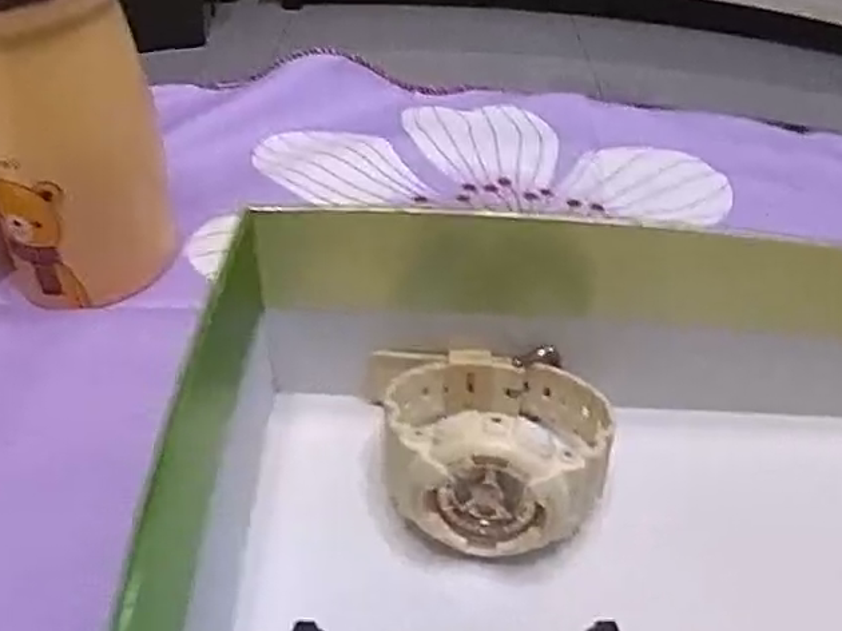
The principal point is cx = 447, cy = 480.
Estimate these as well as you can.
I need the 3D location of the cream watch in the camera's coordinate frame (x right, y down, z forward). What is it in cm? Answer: (1.0, 0.3, 20.2)
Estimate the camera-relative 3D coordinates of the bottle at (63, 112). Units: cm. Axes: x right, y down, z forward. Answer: (-13.0, -10.7, 23.7)
